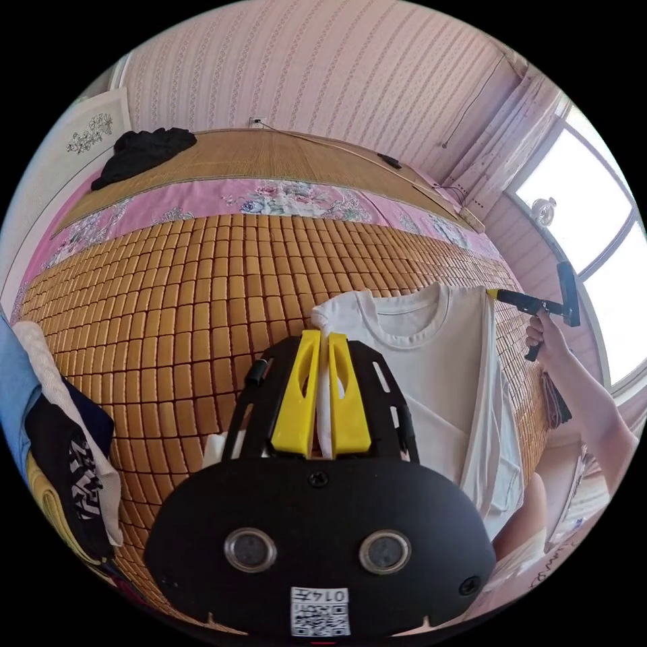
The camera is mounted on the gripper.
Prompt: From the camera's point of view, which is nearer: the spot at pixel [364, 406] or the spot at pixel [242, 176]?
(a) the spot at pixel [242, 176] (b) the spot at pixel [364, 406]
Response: (b) the spot at pixel [364, 406]

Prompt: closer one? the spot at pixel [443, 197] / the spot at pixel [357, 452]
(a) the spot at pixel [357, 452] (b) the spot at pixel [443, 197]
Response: (a) the spot at pixel [357, 452]

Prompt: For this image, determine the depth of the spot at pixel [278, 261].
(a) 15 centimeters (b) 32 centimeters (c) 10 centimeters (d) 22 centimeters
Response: (b) 32 centimeters

